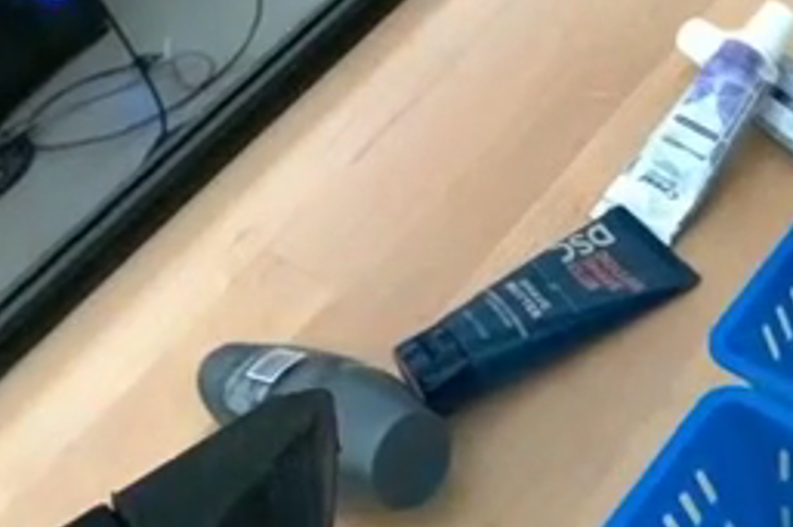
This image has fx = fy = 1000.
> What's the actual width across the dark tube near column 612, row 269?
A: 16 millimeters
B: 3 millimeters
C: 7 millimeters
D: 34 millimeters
D
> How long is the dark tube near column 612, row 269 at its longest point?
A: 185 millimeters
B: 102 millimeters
B
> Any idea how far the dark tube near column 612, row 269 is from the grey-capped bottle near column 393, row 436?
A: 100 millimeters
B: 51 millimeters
A
